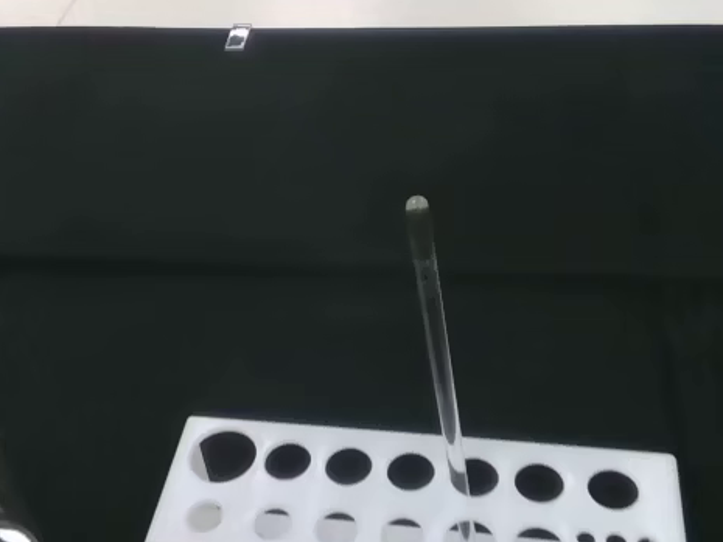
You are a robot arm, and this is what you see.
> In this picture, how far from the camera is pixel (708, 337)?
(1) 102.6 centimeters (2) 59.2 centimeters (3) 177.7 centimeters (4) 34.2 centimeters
2
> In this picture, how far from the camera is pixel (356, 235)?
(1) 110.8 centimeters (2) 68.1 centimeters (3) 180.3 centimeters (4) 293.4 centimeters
2
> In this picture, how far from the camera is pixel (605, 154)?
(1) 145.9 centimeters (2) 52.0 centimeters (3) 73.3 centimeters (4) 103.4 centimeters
3
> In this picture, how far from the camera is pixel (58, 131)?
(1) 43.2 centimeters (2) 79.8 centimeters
2
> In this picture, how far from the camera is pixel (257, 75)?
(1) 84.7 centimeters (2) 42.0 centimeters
1
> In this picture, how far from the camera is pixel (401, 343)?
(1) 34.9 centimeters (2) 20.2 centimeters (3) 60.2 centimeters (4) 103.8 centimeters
3
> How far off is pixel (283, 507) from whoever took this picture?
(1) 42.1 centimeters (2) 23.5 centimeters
1
